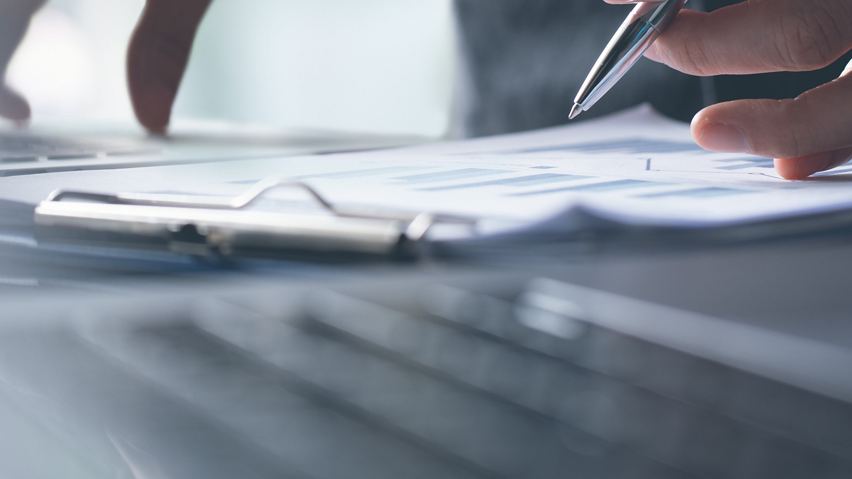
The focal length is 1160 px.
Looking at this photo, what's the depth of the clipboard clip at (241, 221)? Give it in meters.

0.302 meters

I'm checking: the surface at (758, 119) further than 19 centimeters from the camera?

Yes

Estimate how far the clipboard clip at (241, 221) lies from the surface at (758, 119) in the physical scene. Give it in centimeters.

24.0 centimeters

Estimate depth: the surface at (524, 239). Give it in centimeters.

27.6 centimeters

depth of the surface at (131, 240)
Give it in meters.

0.316 meters

